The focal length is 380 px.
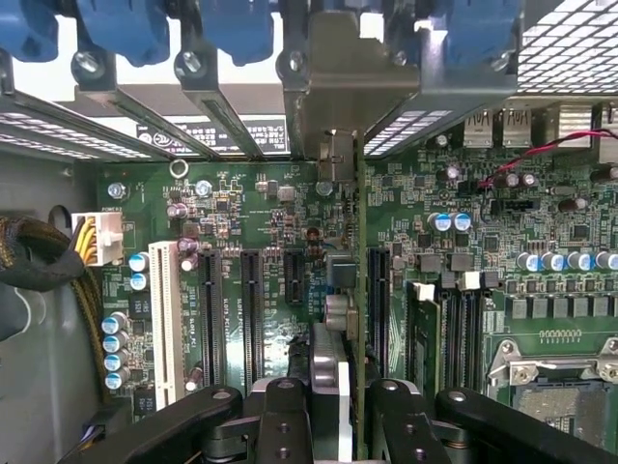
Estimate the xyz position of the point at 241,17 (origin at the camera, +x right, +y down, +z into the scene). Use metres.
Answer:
(-0.011, -0.037, 0.064)

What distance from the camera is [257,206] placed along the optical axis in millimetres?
185

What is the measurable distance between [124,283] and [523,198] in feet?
0.663

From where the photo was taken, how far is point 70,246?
0.489 ft

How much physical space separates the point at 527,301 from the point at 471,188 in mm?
65

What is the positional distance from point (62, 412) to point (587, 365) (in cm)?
24.9

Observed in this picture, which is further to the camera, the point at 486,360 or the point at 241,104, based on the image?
the point at 486,360

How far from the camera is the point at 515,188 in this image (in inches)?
7.29

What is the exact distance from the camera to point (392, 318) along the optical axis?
19.2 cm

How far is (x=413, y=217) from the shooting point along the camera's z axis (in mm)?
187

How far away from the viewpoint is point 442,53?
0.241 feet

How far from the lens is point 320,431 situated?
0.104 metres

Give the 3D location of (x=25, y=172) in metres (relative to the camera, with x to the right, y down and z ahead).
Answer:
(-0.109, -0.025, 0.145)

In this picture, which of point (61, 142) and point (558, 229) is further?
point (558, 229)

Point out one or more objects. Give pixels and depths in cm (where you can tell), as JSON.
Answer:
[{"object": "blue retainer clips", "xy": [238, 25], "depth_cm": 6.5}, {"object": "gpu", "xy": [337, 291]}]

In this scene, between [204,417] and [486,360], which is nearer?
[204,417]

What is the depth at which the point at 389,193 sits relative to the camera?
18.6 cm

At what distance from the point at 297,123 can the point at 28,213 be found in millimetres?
115
